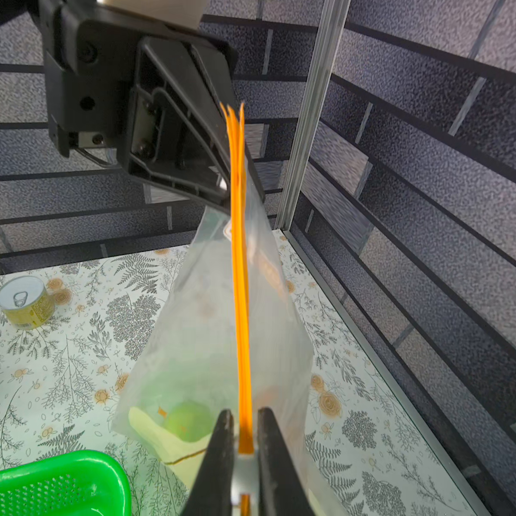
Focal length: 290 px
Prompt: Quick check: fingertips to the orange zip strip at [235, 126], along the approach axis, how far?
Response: Around 66 millimetres forward.

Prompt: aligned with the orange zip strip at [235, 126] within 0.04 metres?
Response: nope

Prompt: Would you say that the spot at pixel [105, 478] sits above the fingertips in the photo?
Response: Nope.

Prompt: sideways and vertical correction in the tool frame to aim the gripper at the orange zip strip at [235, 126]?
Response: Go 3 millimetres left and 81 millimetres up.

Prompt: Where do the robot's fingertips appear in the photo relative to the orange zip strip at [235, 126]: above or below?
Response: In the photo, the robot's fingertips are below the orange zip strip at [235, 126].

